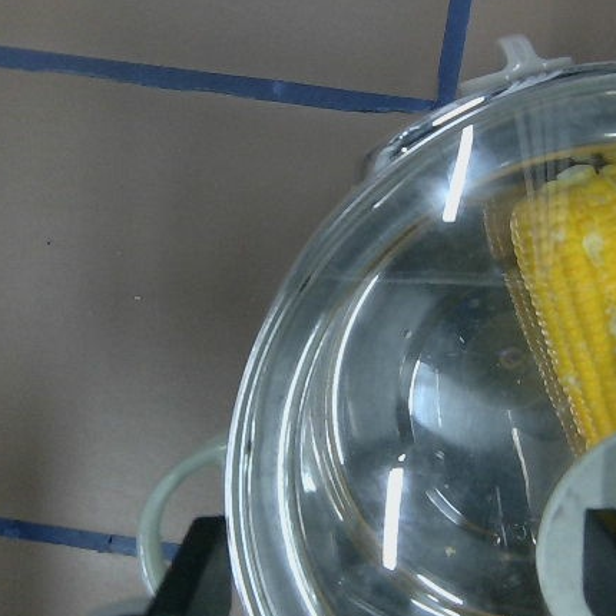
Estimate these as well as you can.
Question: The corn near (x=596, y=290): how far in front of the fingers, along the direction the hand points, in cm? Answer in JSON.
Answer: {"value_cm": 7.0}

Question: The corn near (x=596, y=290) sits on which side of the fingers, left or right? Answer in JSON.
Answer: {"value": "right"}

